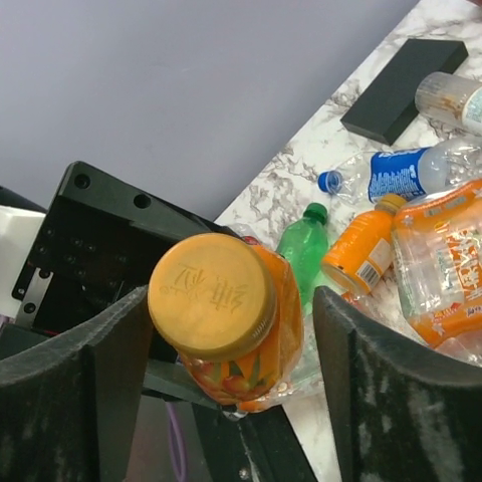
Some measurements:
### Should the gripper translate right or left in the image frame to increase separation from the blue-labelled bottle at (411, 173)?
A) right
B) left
B) left

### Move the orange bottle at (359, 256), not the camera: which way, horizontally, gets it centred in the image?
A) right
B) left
B) left

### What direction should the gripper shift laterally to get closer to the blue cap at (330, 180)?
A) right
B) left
A) right

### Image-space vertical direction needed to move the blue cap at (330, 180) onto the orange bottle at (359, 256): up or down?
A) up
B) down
B) down

